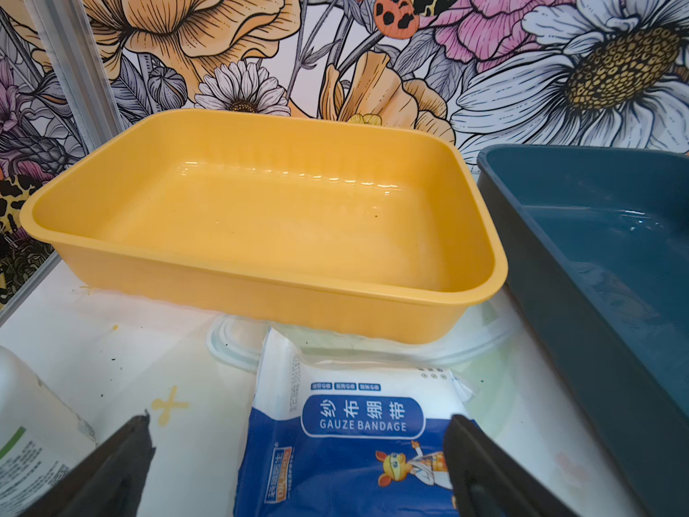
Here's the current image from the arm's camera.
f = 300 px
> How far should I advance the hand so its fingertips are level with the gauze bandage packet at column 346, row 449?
3.3 cm
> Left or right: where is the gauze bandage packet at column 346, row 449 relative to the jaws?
Right
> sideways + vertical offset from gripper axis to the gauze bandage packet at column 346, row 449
2.3 cm to the right; 5.8 cm down
